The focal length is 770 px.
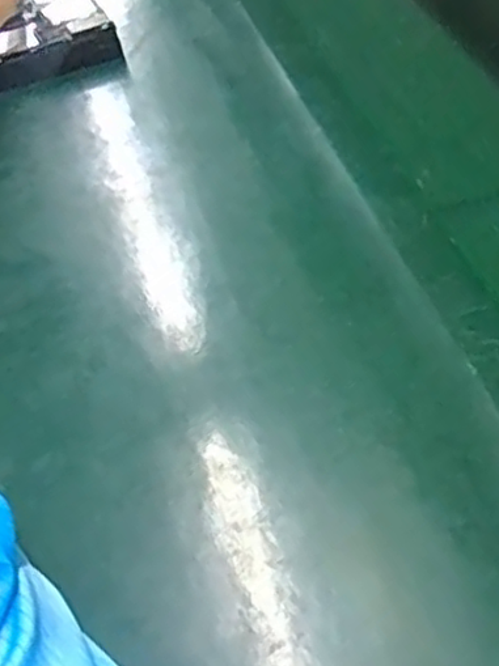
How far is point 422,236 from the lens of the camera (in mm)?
504

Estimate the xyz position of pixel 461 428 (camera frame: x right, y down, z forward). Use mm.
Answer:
(114, 51, 406)

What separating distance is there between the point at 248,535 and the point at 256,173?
0.29 m

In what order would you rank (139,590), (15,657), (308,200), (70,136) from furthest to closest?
(70,136) > (308,200) > (139,590) > (15,657)

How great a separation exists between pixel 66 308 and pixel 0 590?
0.757ft

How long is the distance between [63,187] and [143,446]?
0.809 ft

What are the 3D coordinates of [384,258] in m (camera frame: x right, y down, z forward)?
(0.088, -0.049, 0.492)

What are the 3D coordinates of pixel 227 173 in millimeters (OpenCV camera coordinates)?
(-16, -119, 570)

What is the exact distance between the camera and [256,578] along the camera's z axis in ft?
1.21

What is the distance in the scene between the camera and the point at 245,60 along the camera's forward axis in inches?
26.23

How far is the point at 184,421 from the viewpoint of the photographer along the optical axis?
42.9cm

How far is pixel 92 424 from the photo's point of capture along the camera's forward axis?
43.6cm

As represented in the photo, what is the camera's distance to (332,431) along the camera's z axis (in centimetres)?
41.5

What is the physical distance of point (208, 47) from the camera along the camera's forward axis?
69.2 cm

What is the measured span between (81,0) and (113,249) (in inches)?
12.19

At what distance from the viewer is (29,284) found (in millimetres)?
515

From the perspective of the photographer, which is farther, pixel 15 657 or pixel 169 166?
pixel 169 166

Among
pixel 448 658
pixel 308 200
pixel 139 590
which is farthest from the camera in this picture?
pixel 308 200

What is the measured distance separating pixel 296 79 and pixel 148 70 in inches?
5.26

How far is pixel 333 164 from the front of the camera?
564 mm

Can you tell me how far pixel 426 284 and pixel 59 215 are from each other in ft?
0.88

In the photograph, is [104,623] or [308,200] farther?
[308,200]
